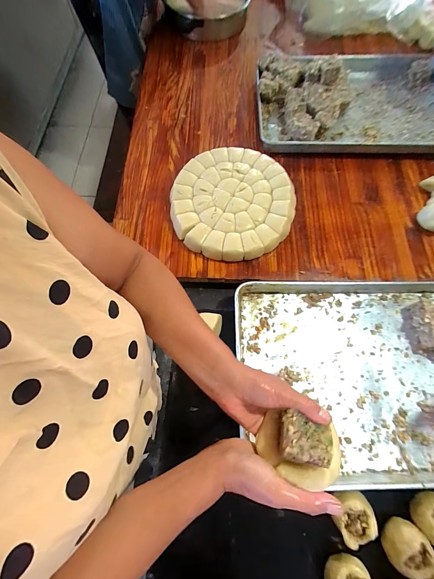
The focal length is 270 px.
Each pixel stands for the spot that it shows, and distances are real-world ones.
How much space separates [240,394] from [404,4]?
1.455 meters

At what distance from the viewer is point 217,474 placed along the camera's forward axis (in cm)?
28.5

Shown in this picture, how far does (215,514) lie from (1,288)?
578 mm

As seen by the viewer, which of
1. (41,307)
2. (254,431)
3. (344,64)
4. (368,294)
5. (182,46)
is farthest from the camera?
(182,46)

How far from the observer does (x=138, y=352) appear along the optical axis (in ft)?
0.987

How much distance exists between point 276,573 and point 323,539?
0.337 feet

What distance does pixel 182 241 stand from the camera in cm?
67.1

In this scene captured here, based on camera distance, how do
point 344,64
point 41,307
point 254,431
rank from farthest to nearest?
point 344,64
point 254,431
point 41,307

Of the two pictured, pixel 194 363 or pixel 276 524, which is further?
pixel 276 524

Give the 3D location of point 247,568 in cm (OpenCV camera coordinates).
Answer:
(5.6, 50.8, 48.8)

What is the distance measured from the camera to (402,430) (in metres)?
0.559

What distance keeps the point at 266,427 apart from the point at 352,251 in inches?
20.14

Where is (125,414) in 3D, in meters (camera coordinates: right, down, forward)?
(-0.094, 0.127, 0.274)

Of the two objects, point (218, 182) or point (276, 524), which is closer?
point (276, 524)

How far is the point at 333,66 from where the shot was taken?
799 mm

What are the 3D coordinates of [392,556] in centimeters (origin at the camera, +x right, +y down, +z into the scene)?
(30.3, 46.0, 46.3)

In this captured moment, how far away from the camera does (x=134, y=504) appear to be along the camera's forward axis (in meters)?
0.287

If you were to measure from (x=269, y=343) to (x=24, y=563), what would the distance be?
504mm

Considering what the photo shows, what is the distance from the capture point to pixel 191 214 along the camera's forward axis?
0.667 metres

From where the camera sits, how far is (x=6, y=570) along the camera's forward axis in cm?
16.1

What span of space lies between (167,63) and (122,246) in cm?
107.4

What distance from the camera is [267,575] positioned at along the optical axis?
0.483 metres
